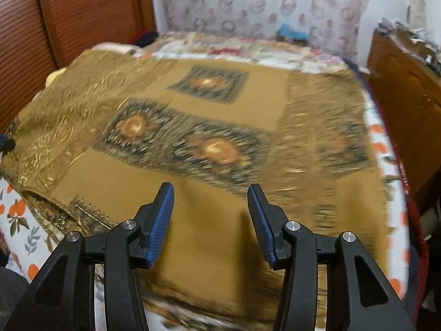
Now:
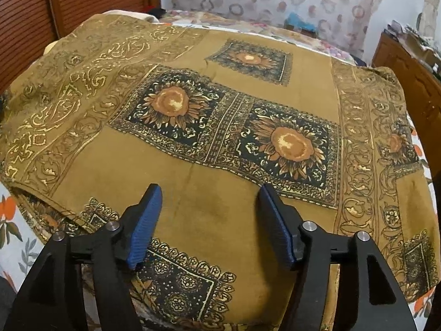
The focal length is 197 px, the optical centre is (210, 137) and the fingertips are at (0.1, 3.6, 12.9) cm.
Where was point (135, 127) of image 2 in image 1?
[108, 147]
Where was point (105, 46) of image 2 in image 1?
[93, 81]
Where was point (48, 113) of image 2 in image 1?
[50, 138]
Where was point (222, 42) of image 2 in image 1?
[186, 70]
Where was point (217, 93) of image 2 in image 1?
[168, 117]
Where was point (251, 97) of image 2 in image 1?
[197, 117]
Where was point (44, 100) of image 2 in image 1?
[47, 128]
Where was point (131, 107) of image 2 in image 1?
[107, 132]
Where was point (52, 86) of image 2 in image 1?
[52, 116]
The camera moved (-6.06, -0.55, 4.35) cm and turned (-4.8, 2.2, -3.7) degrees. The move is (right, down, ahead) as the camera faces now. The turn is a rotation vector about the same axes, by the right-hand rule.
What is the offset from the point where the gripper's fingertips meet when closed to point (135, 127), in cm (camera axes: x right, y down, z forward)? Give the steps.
In image 1: (108, 147)
Lens distortion: too large to triangulate
Depth by eye: about 14.7 cm
Right of the camera: about -5.9 cm
Down from the camera: about -0.8 cm
From the fingertips = (right, down, depth) - fingertips = (-5.9, -0.8, 14.7) - (0.1, 3.6, 12.9) = (-6.0, -4.4, 1.8) cm
Would closing now pinch that exact spot? no
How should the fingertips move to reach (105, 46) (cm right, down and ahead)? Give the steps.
In image 1: (93, 81)
Lens distortion: too large to triangulate
Depth by eye: about 23.1 cm
Right of the camera: about -15.0 cm
Down from the camera: about -13.0 cm
From the fingertips = (right, down, depth) - fingertips = (-15.0, -13.0, 23.1) - (0.1, 3.6, 12.9) = (-15.1, -16.6, 10.2) cm
Would closing now pinch that exact spot? no
